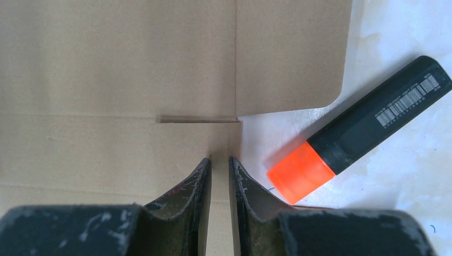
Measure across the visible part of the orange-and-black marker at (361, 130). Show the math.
True size ≈ 2.5 cm
Edge pixels: (346, 110), (373, 147)
Size in pixels = √((373 - 346)² + (147 - 110)²) = 46 px
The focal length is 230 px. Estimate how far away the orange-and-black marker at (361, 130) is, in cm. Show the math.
Depth = focal length × true size / size in pixels = 230 × 2.5 / 46 = 12.5 cm
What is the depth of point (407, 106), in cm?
11.8
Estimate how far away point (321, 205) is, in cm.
15.3
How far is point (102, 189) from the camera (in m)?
0.172
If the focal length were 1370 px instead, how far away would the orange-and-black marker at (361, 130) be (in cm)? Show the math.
Depth = focal length × true size / size in pixels = 1370 × 2.5 / 46 = 74.5 cm
